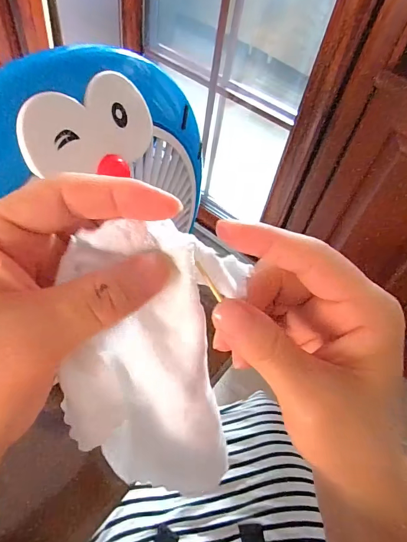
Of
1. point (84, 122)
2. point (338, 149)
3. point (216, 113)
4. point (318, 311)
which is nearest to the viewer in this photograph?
point (318, 311)

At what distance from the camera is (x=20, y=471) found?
0.869 feet

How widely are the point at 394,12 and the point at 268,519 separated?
0.849 m

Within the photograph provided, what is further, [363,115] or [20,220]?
[363,115]

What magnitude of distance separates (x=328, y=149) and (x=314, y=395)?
2.899 ft

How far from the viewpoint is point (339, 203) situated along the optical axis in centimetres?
93.4

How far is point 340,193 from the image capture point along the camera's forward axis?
92.5 cm

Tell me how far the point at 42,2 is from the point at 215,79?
3.500 feet

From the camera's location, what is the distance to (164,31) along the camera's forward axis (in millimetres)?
1143

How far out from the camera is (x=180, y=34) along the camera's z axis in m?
1.144

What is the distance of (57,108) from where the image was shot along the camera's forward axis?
0.651ft

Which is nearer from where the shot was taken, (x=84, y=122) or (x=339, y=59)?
(x=84, y=122)

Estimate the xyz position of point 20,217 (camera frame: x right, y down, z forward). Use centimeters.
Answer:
(-7.1, -2.1, 14.3)

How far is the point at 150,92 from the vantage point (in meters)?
0.258

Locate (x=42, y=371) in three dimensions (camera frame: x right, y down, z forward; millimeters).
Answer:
(-57, 36, 130)

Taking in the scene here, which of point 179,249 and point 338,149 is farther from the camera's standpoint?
point 338,149

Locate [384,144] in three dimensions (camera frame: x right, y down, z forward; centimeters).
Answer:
(39.1, -27.4, 79.2)

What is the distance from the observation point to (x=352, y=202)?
2.986 ft

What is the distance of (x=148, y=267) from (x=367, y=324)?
0.095 metres

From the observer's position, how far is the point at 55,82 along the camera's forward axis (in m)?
0.214

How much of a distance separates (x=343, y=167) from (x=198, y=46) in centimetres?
64.0

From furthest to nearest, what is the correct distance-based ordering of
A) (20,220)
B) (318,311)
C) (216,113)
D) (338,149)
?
(216,113) → (338,149) → (318,311) → (20,220)

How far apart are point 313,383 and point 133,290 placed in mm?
80
